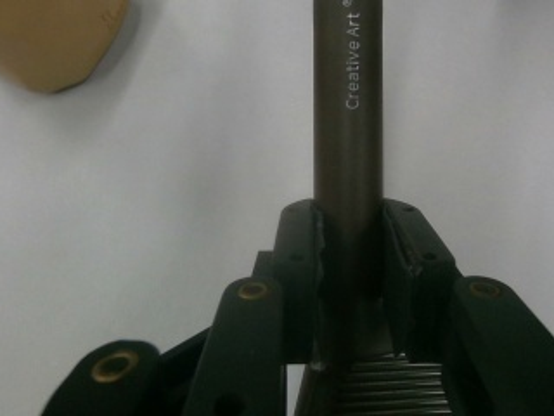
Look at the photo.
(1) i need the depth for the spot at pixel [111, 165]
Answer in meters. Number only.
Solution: 0.188
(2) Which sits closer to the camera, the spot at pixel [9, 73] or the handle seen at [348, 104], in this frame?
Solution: handle seen at [348, 104]
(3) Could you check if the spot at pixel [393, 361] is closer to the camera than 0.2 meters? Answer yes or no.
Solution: Yes
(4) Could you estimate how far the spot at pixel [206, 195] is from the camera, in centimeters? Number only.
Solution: 18.3
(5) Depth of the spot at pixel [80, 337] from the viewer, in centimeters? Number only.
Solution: 17.2
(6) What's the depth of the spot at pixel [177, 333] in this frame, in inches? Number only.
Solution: 6.7
